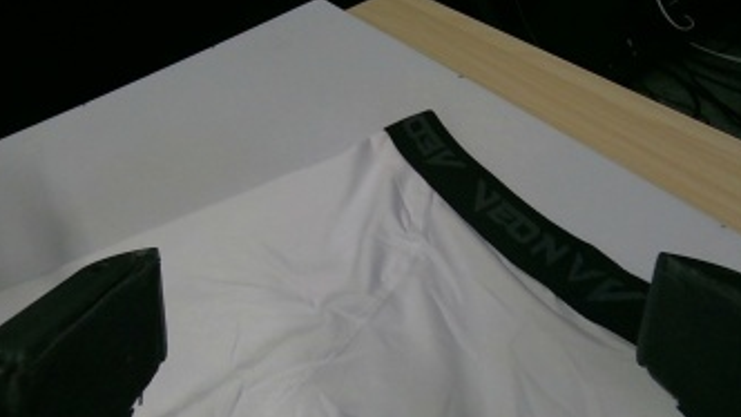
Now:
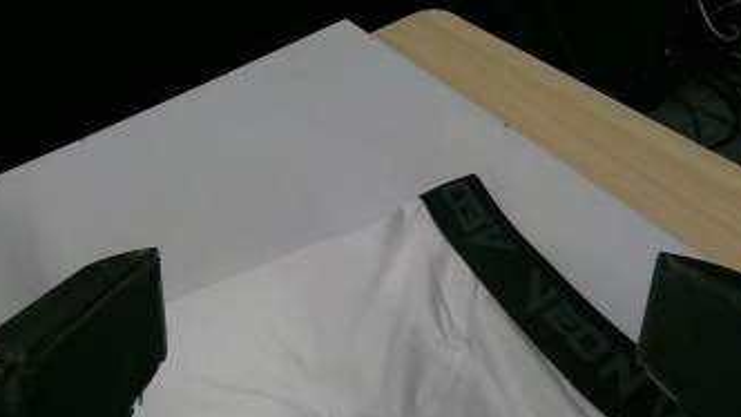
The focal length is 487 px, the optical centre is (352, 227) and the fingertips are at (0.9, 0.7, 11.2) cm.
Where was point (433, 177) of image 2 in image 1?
[396, 114]
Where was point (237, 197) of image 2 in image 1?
[224, 142]
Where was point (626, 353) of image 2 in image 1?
[553, 235]
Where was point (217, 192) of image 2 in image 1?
[206, 140]
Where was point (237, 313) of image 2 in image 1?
[228, 228]
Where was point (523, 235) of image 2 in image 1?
[471, 155]
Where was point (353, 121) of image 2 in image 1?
[327, 77]
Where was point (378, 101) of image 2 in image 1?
[349, 61]
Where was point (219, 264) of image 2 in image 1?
[210, 193]
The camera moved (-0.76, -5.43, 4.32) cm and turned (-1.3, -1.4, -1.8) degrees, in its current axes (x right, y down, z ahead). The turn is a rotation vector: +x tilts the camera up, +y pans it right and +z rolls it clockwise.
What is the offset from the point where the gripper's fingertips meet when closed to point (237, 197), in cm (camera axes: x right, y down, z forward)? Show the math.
Match in image 1: (224, 142)
Lens distortion: small
Without the rotation = (224, 142) rotated by (1.3, 1.4, 1.8) degrees = (239, 127)
Disparity in y = 127 - 197 = -70 px
Pixels from centre = 127 - 227 = -100 px
Depth = (focal length * move down - pixels from centre * move ahead) / disparity = (487 * (-5.43) - (-100) * 4.32) / (-70) = (-2644.41 - (-432)) / (-70) = -2212.41 / (-70) = 31.6 cm
Right of the camera = (x - centre x) * depth / focal length = (237 - 352) * 31.6 / 487 = -7.5 cm
Down from the camera = (y - centre y) * depth / focal length = (197 - 227) * 31.6 / 487 = -1.9 cm
From the fingertips = (right, down, depth) - fingertips = (-7.5, -1.9, 31.6) - (0.9, 0.7, 11.2) = (-8.4, -2.6, 20.4) cm
Between the fingers? no
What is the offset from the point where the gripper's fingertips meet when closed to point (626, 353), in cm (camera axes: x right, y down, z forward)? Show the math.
Match in image 1: (553, 235)
Lens distortion: small
Without the rotation = (553, 235) rotated by (1.3, 1.4, 1.8) degrees = (567, 231)
Disparity in y = 231 - 353 = -122 px
Pixels from centre = 231 - 227 = 4 px
Depth = (focal length * move down - pixels from centre * move ahead) / disparity = (487 * (-5.43) - 4 * 4.32) / (-122) = (-2644.41 - 17.28) / (-122) = -2661.69 / (-122) = 21.8 cm
Right of the camera = (x - centre x) * depth / focal length = (626 - 352) * 21.8 / 487 = 12.3 cm
Down from the camera = (y - centre y) * depth / focal length = (353 - 227) * 21.8 / 487 = 5.6 cm
From the fingertips = (right, down, depth) - fingertips = (12.3, 5.6, 21.8) - (0.9, 0.7, 11.2) = (11.4, 4.9, 10.6) cm
Between the fingers? no
